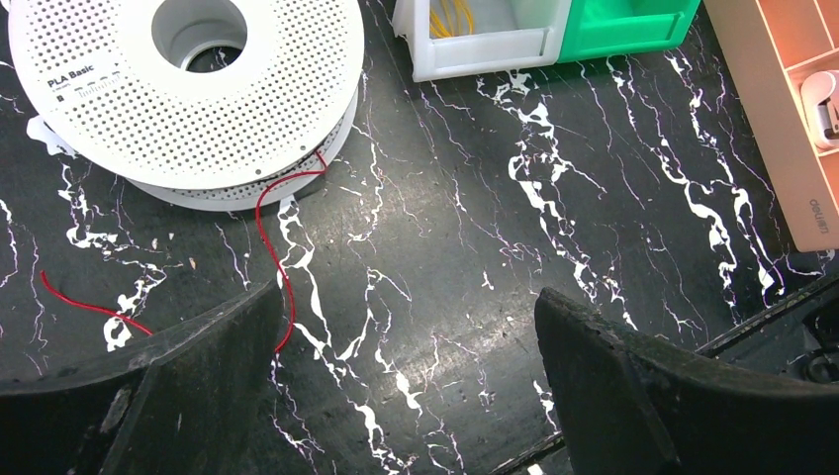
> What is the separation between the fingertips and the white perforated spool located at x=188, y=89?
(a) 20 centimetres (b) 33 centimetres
(a)
